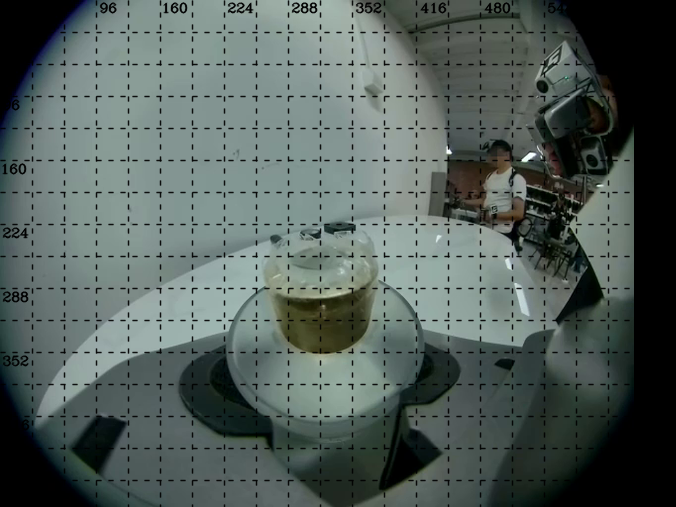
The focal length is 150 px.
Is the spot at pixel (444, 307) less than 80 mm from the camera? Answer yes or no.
no
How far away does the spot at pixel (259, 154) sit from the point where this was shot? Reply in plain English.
The estimated depth of the spot at pixel (259, 154) from the camera is 296 mm.
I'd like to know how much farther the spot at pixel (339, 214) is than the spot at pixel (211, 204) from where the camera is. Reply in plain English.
Relative to the camera, the spot at pixel (339, 214) is deeper than the spot at pixel (211, 204) by 235 mm.
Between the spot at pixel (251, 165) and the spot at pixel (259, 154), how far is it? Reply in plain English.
The straight-line distance between the spot at pixel (259, 154) and the spot at pixel (251, 165) is 33 mm.
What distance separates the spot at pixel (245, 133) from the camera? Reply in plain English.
From the viewpoint of this photo, the spot at pixel (245, 133) is 259 mm away.
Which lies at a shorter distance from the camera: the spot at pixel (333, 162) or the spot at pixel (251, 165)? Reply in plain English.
In the depth comparison of the spot at pixel (333, 162) and the spot at pixel (251, 165), the closer one is the spot at pixel (251, 165).
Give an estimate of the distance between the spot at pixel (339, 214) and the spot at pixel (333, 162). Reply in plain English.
The straight-line distance between the spot at pixel (339, 214) and the spot at pixel (333, 162) is 170 mm.
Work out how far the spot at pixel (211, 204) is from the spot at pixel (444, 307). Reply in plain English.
From the spot at pixel (211, 204) to the spot at pixel (444, 307) it is 420 mm.
